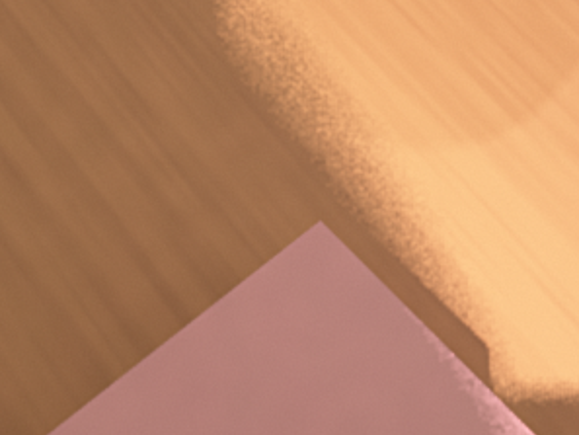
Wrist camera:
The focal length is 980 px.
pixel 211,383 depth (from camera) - 0.12 metres
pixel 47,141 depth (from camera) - 0.16 metres
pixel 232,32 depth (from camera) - 0.17 metres
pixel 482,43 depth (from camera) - 0.17 metres
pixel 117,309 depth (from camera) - 0.14 metres
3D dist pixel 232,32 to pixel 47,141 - 0.04 metres
